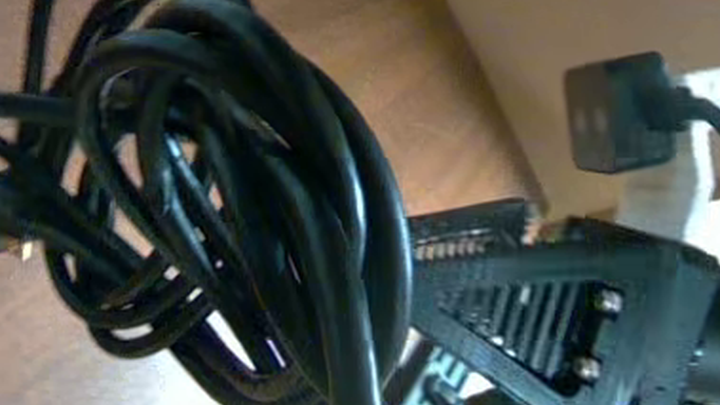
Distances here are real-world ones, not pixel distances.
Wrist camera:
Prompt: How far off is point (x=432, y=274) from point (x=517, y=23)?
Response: 751 millimeters.

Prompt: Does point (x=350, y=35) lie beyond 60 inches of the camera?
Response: No.

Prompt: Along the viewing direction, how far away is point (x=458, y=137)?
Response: 804 millimeters.

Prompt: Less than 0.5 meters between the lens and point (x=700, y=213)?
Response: Yes.

